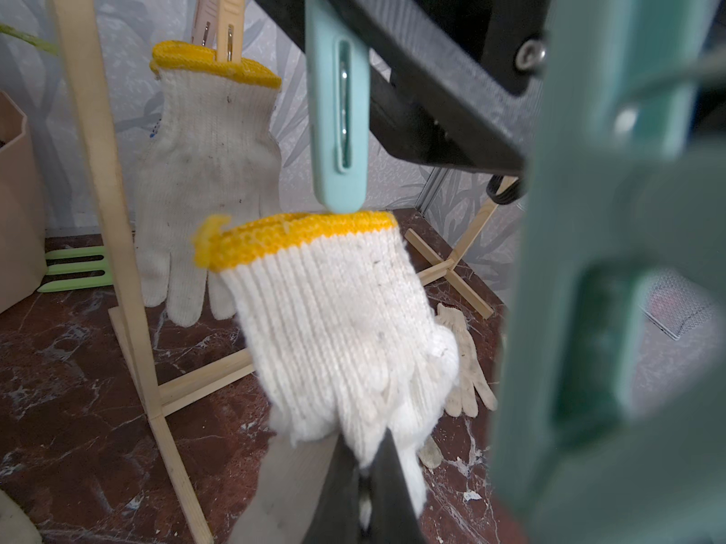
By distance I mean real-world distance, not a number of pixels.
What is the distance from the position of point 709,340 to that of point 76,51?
0.866 m

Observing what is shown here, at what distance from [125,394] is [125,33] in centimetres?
39.4

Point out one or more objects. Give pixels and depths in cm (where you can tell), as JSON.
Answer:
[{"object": "teal clip", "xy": [339, 118], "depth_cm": 7.6}, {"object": "white glove", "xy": [334, 321]}]

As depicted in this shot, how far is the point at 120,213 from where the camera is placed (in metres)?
0.170

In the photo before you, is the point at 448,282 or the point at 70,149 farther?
the point at 448,282

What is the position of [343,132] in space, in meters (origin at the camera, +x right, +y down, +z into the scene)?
(-0.005, -0.034, 0.078)

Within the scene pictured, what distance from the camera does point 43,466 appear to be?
11.08 inches

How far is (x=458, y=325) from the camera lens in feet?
2.003

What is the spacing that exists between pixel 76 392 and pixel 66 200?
27.8 cm

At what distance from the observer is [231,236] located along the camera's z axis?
0.083 meters

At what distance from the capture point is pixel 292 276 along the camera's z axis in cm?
8.5

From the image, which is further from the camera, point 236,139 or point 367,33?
point 236,139

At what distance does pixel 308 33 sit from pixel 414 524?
100 millimetres

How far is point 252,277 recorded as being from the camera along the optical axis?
0.272 ft

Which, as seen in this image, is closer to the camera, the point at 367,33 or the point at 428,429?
the point at 367,33

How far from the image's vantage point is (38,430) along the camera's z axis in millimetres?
296

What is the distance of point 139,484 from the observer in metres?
0.296

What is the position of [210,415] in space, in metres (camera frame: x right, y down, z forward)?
(-0.176, 0.155, 0.357)
